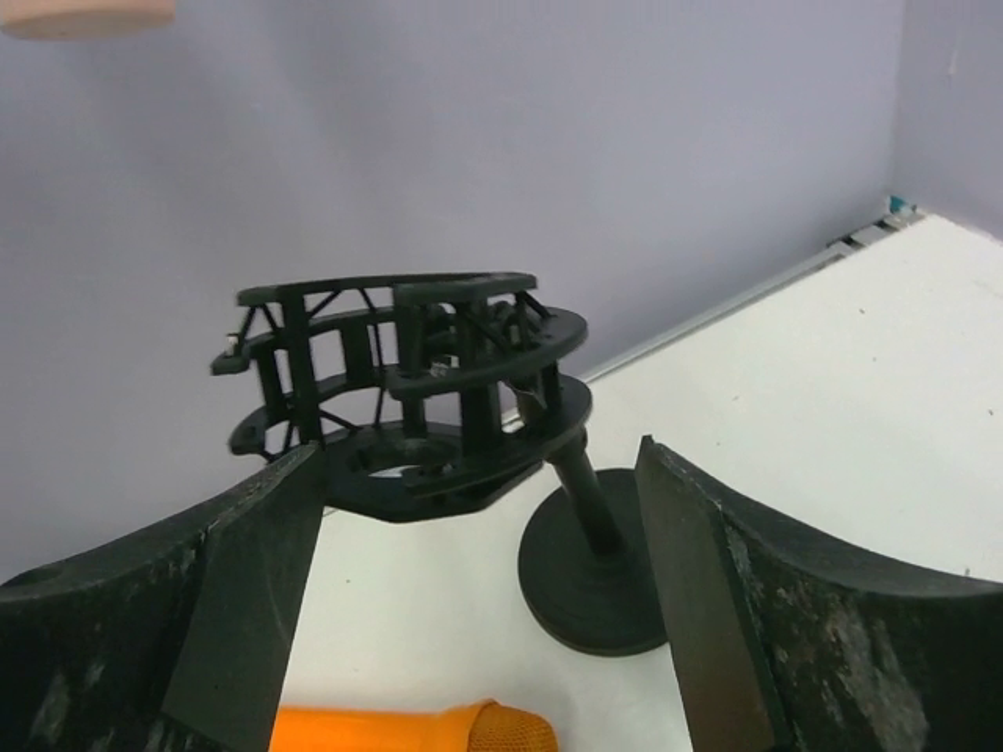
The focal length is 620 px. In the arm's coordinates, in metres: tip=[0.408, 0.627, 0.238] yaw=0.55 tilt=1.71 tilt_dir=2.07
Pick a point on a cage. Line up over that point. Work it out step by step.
Cage: pixel (408, 392)
Where the gripper would land: (486, 471)
Error right in the image ≈ -0.012 m
Error up in the image ≈ 0.009 m
Image right, in the arm's axes = (cos(yaw), sin(yaw)) = (cos(0.55), sin(0.55)) = (0.853, 0.523)
Image up, in the arm's axes = (-sin(yaw), cos(yaw)) = (-0.523, 0.853)
Move = error right · image right + error up · image up = -0.012 · (0.853, 0.523) + 0.009 · (-0.523, 0.853) = (-0.015, 0.001) m
Goal = tip + move = (0.408, 0.627) + (-0.015, 0.001) = (0.393, 0.628) m
Length of the move = √((-0.015)² + 0.001²) = 0.015 m
Already lined up (within 0.02 m)? 0.015 < 0.02, so yes
